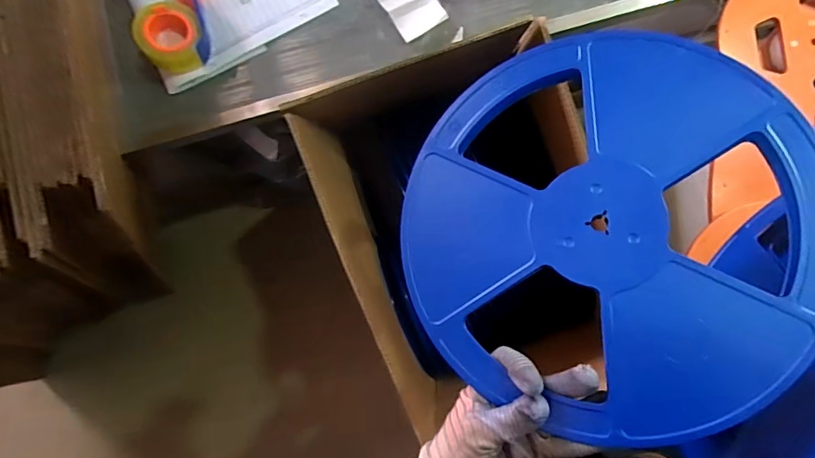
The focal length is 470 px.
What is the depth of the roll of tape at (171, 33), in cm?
78.4
